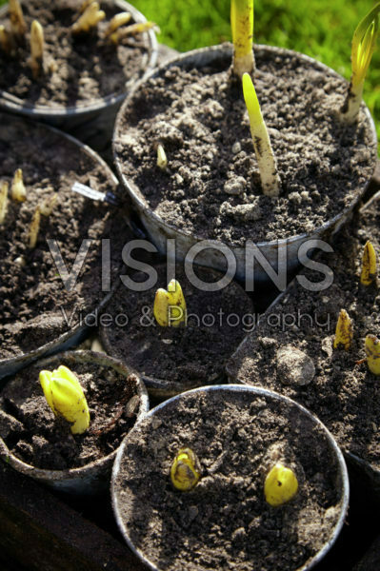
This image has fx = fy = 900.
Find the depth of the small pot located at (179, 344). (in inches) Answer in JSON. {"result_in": 24.3}
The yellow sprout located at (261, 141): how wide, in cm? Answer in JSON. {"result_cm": 1.1}
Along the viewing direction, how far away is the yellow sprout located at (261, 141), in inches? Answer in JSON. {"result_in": 23.8}
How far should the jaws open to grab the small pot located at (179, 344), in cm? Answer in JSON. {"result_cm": 10.4}
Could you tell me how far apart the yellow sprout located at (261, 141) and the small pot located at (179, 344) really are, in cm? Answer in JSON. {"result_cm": 14.8}
